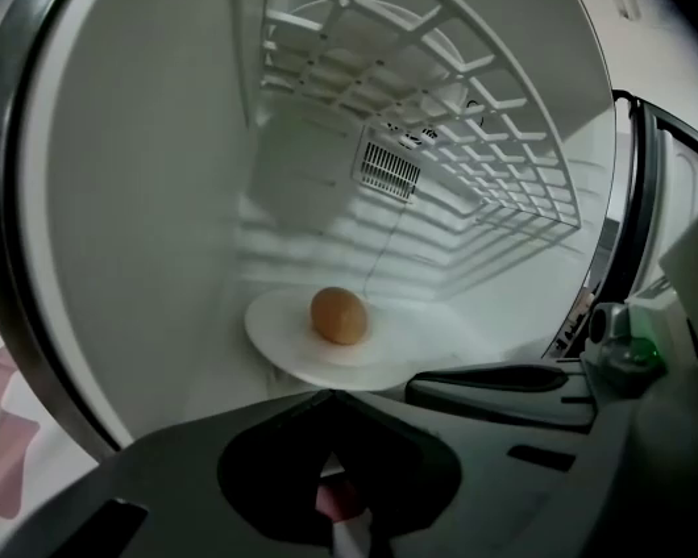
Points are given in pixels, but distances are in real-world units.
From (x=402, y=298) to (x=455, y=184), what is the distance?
0.651 ft

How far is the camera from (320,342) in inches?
5.47

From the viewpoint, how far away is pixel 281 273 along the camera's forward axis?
0.235 meters

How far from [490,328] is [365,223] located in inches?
9.50

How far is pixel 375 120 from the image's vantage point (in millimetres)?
166

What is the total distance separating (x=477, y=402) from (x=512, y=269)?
26.3 centimetres

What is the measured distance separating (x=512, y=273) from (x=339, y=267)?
0.251 m

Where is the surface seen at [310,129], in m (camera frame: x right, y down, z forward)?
(-0.039, -0.162, 0.187)

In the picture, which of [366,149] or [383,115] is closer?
[383,115]

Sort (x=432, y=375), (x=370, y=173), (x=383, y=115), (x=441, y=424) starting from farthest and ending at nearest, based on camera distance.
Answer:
(x=370, y=173), (x=383, y=115), (x=432, y=375), (x=441, y=424)

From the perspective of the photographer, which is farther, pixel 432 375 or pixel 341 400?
pixel 432 375

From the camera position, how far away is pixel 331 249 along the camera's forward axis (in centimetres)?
25.1

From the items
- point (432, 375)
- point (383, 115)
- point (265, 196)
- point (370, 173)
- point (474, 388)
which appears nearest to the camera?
point (474, 388)

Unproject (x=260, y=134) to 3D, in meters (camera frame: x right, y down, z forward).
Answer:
(-0.086, -0.148, 0.168)

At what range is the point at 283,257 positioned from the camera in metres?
0.229

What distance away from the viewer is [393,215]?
0.884ft

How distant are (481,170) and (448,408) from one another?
0.235 metres

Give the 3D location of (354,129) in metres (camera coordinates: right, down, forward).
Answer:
(0.009, -0.175, 0.206)

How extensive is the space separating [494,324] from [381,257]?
199mm

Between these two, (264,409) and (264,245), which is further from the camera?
(264,245)

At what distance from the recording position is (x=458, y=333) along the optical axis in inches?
10.49

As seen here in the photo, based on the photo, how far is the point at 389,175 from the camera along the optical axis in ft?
0.805

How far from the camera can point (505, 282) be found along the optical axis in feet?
0.840
